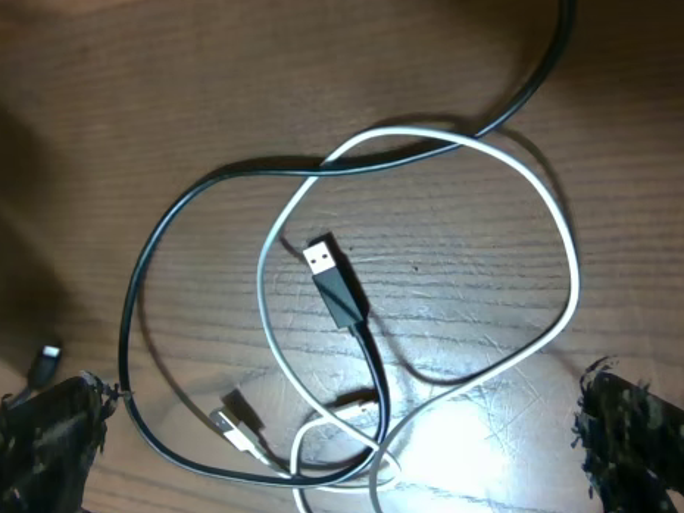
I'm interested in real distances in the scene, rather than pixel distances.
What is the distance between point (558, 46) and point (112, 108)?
19.5cm

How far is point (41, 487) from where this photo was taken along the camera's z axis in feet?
0.252

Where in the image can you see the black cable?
(128,316)

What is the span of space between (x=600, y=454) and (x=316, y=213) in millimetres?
146

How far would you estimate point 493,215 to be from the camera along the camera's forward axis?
191mm

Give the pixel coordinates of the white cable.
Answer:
(574, 285)

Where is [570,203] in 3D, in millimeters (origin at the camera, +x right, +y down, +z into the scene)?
(87, -20, 182)

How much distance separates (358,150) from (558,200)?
81 millimetres

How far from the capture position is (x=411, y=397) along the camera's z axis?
218mm

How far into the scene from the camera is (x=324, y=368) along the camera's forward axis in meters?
0.226

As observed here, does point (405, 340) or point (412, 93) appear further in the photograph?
point (405, 340)

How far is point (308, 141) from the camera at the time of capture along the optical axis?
0.204 metres

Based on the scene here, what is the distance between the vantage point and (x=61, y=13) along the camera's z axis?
0.728 feet

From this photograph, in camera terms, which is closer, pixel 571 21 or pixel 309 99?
pixel 571 21

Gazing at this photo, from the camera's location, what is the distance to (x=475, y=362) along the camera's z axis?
0.206 metres

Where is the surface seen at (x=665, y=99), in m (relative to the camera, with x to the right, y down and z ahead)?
(0.113, -0.055, 0.167)

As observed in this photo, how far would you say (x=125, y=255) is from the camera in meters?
0.243

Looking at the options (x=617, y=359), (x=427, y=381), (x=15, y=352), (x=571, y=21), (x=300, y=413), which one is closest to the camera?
(x=571, y=21)

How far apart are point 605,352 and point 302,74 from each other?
0.547 ft
